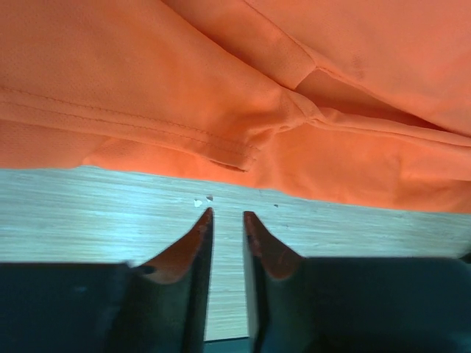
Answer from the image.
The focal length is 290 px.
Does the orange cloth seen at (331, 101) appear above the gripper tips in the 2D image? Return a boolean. true
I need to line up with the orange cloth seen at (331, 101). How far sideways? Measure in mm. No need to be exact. right: 70
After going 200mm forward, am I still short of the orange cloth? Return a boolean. false
